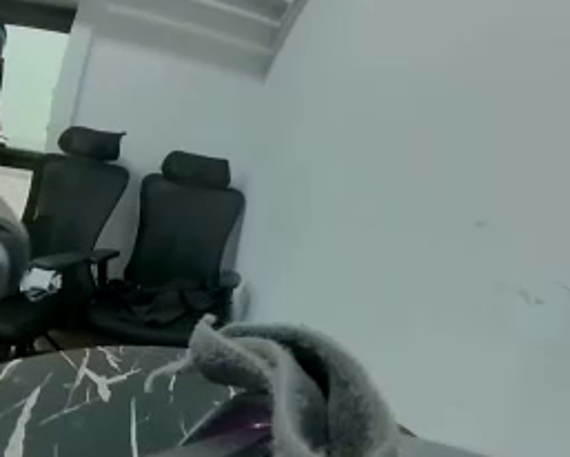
<question>Report the depth value at the spot at (x=336, y=16).
[a] 58.4 cm [b] 112.5 cm</question>
<answer>[b] 112.5 cm</answer>
<question>Report the depth value at the spot at (x=143, y=187).
[a] 336.1 cm [b] 110.3 cm [c] 159.9 cm [d] 231.9 cm</question>
<answer>[c] 159.9 cm</answer>
<question>Report the depth value at the spot at (x=540, y=9).
[a] 42.9 cm [b] 85.5 cm</question>
<answer>[a] 42.9 cm</answer>
<question>Report the depth value at the spot at (x=112, y=45).
[a] 64.2 cm [b] 99.1 cm [c] 153.0 cm [d] 236.1 cm</question>
<answer>[c] 153.0 cm</answer>
